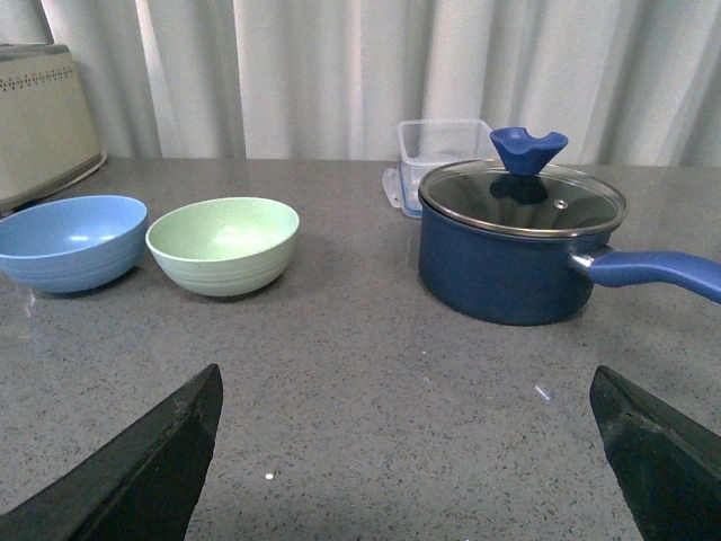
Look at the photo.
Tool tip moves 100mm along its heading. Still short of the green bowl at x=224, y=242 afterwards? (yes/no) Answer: Yes.
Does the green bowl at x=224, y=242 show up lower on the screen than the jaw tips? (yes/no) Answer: No.
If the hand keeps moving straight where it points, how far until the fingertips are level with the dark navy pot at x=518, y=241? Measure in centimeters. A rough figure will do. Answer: 21cm.
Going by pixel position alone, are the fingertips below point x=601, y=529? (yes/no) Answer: No.
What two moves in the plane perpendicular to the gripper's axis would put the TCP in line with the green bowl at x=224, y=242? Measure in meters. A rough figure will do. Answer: Left: 0.15m, down: 0.13m.
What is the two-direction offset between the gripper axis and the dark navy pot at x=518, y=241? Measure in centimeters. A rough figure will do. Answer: Right: 10cm, down: 7cm.
